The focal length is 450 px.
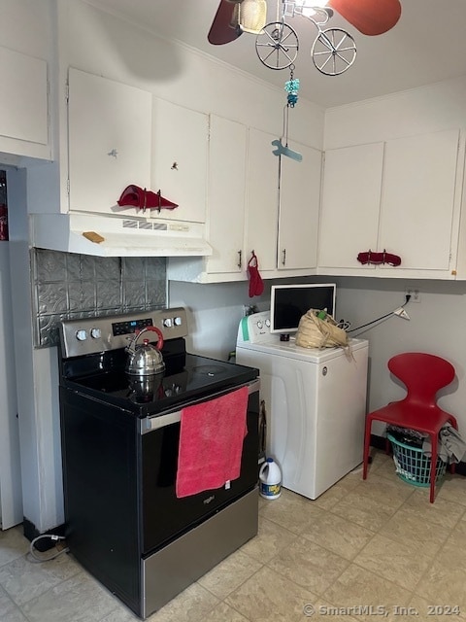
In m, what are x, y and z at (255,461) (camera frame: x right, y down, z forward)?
(0.11, 0.75, 2.23)

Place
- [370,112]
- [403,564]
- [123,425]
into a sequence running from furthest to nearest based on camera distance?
[370,112] > [403,564] > [123,425]

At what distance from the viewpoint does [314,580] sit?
2.00 meters

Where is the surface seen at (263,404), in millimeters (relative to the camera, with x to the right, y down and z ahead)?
(192, 587, 2805)

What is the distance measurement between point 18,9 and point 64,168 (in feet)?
1.84

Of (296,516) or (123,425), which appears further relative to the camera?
(296,516)

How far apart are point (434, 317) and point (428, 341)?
0.17 m

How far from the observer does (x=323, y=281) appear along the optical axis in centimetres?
361

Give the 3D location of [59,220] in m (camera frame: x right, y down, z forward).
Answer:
(-0.70, -0.37, 1.81)

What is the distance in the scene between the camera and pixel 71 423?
2.01 m

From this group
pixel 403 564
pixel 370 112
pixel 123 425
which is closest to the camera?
pixel 123 425

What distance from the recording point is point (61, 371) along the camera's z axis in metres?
2.00

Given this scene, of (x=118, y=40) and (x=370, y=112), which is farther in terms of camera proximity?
(x=370, y=112)

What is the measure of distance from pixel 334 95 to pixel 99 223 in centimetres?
174

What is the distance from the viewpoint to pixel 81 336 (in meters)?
2.02

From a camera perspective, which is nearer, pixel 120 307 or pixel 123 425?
pixel 123 425

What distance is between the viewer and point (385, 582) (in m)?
1.99

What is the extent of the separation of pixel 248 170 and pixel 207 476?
1.59 metres

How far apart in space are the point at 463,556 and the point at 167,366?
1.70 metres

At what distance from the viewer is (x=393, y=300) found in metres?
3.18

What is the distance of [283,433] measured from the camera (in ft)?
8.96

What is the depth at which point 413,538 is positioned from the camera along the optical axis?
7.53ft

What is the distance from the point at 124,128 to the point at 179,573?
1.89 meters
